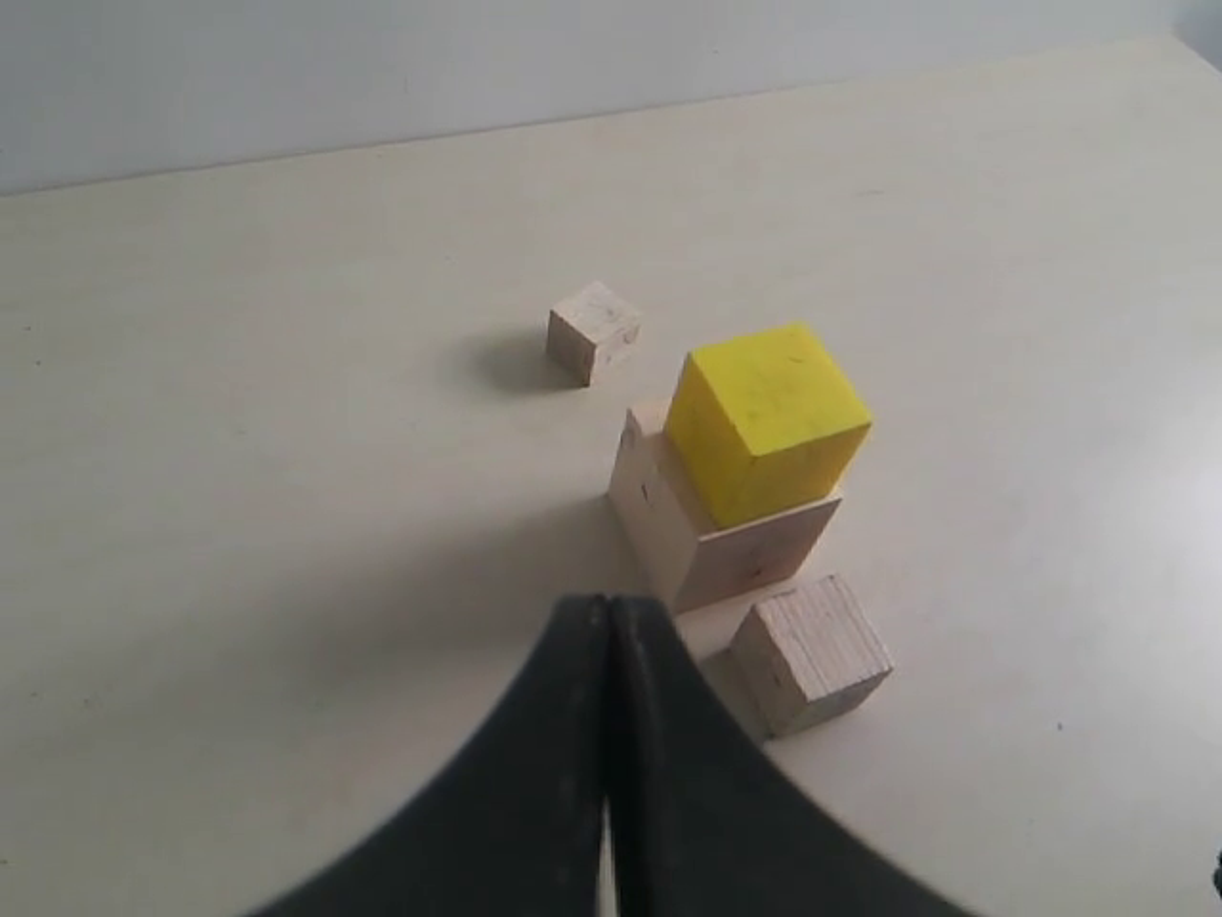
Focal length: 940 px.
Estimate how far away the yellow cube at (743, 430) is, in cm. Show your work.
Actual size ≈ 8.1 cm
Edges: (683, 461), (846, 380)
Size in the image = √((846 - 683)² + (461 - 380)²) = 182 px
Depth = focal length · actual size / size in the image = 940 · 8.1 / 182 = 41.8 cm
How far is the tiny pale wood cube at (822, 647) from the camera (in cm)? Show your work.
Actual size ≈ 6.5 cm
Edges: (749, 684), (870, 623)
Size in the image = √((870 - 749)² + (684 - 623)²) = 136 px
Depth = focal length · actual size / size in the image = 940 · 6.5 / 136 = 44.9 cm
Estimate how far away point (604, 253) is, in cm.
64.6
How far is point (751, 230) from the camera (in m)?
0.682
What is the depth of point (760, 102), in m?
0.787
